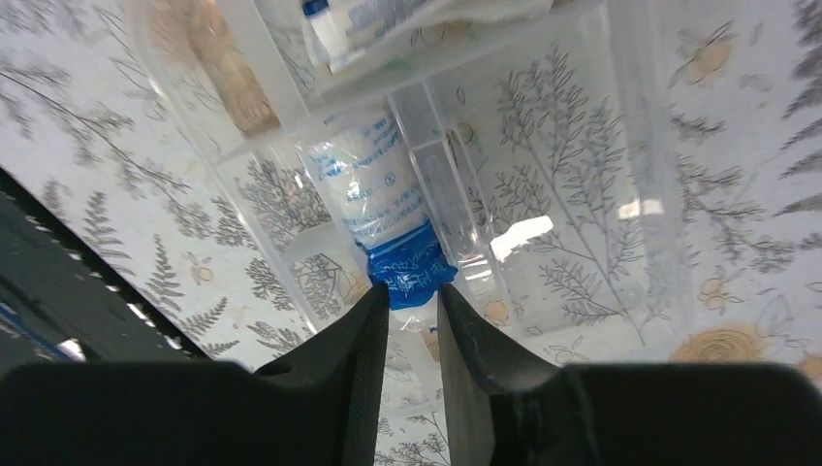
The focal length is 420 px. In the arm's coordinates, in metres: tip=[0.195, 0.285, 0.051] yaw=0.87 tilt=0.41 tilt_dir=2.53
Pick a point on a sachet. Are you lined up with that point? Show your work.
Sachet: pixel (373, 189)
Going straight down, the gripper lands at: (413, 283)
Gap right in the picture ~ -0.013 m
Gap up in the picture ~ 0.034 m
Picture right, in the arm's axes = (cos(yaw), sin(yaw)) = (cos(0.87), sin(0.87)) = (0.645, 0.764)
Picture up, in the arm's axes = (-sin(yaw), cos(yaw)) = (-0.764, 0.645)
Move = gap right * picture right + gap up * picture up = -0.013 * (0.645, 0.764) + 0.034 * (-0.764, 0.645) = (-0.034, 0.012) m
Goal = tip + move = (0.195, 0.285) + (-0.034, 0.012) = (0.161, 0.297) m
Distance to move = sqrt((-0.034)**2 + 0.012**2) = 0.036 m
Lined up (within 0.02 m)? 0.036 >= 0.02, so no
